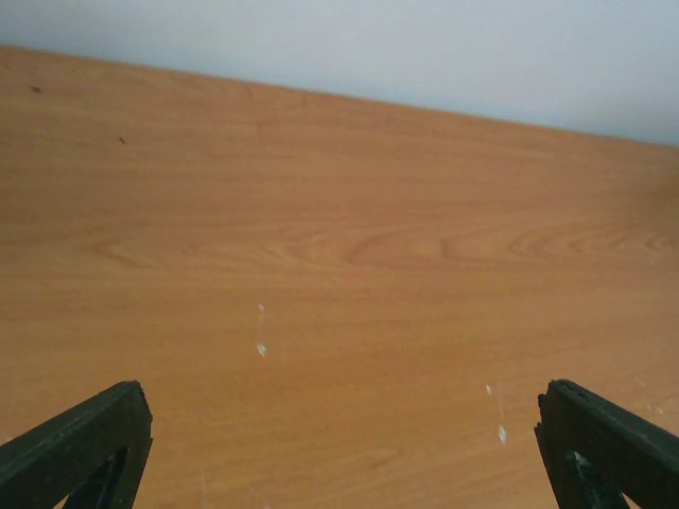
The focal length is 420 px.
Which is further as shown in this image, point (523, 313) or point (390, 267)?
point (523, 313)

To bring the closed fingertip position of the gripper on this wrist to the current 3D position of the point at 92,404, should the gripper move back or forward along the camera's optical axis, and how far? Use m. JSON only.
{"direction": "back", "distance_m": 0.017}

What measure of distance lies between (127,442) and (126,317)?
0.235 metres

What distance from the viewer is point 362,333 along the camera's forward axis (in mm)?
353

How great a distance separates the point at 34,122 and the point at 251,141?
179 mm

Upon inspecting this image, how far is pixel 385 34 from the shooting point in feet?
1.387

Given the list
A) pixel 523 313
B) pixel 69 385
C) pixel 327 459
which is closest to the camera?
pixel 69 385

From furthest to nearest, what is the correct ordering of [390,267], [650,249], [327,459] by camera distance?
[650,249]
[390,267]
[327,459]

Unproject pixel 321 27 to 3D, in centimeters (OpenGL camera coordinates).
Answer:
(-1.4, 22.4, -40.3)

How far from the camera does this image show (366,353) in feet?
1.135

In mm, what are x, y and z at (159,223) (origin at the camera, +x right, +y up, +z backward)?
(-143, 26, -335)

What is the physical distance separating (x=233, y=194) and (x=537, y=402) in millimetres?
337

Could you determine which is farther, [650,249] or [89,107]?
[650,249]

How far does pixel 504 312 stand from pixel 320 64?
1.060 ft

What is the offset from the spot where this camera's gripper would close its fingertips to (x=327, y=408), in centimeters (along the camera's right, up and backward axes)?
(-0.8, -8.2, -22.0)

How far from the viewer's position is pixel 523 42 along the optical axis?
1.520 feet

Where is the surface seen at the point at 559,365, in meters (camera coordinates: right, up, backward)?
(0.223, -0.109, -0.411)

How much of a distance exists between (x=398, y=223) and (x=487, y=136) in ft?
0.709

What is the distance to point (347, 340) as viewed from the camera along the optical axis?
1.134 feet

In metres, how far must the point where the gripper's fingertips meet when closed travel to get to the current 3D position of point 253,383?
0.227

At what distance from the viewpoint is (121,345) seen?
0.287 meters

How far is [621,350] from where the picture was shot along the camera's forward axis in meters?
0.448

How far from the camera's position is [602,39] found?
0.478 metres

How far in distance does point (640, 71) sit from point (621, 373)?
1.291ft

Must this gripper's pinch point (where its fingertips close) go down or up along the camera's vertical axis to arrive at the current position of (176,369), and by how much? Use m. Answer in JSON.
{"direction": "down", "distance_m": 0.046}

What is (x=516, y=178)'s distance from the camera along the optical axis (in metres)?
0.519

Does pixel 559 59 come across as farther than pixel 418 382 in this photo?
Yes
